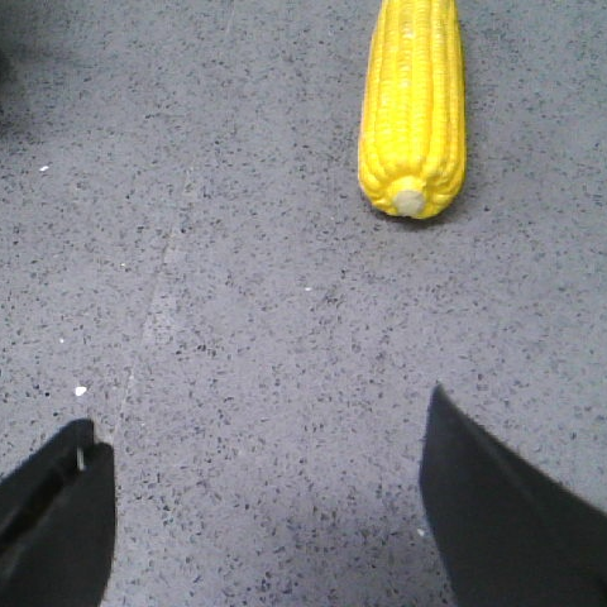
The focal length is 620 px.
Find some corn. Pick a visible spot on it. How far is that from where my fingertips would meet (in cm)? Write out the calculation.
Where the fingertips would meet: at (267, 459), depth ≈ 11.7 cm
Corn: at (414, 123), depth ≈ 28.1 cm
Ahead = object depth - fingertip depth = 28.1 - 11.7 = 16.4 cm
Right of the fingertips ≈ 7.0 cm
Down from the fingertips ≈ -10.6 cm
Distance = sqrt(ahead^2 + right^2 + down^2) = sqrt(16.4^2 + 7.0^2 + (-10.6)^2) = 20.7 cm
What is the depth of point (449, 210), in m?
0.31
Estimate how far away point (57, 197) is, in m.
0.33
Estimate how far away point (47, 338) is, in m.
0.29
